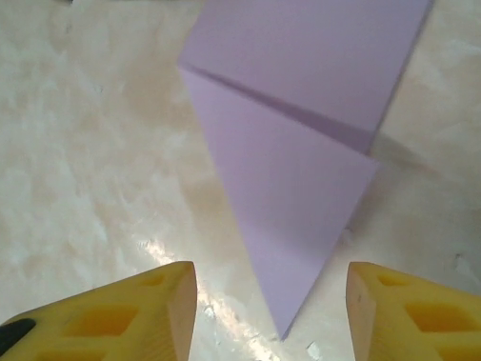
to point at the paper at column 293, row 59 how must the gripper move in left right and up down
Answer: Right by 1.2 centimetres, then up by 2.8 centimetres
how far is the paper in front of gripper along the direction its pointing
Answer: 11.4 centimetres
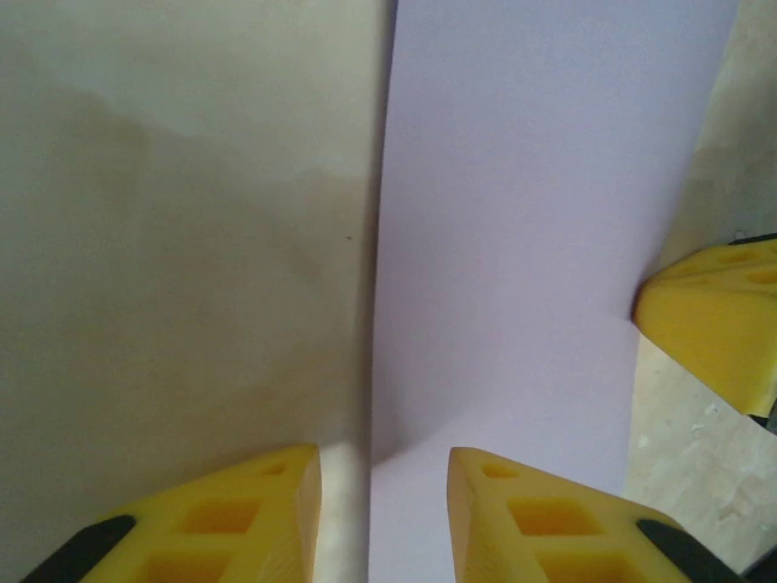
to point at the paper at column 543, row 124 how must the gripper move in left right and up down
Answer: Right by 3.4 centimetres, then up by 6.0 centimetres
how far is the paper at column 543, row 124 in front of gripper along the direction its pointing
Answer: 3.9 centimetres
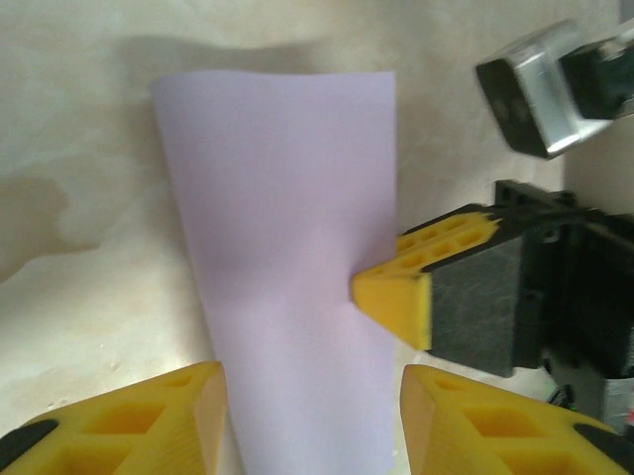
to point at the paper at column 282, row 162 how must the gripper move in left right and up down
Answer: Left by 1.2 centimetres, then up by 3.4 centimetres
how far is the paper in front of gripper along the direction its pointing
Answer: 7.7 centimetres
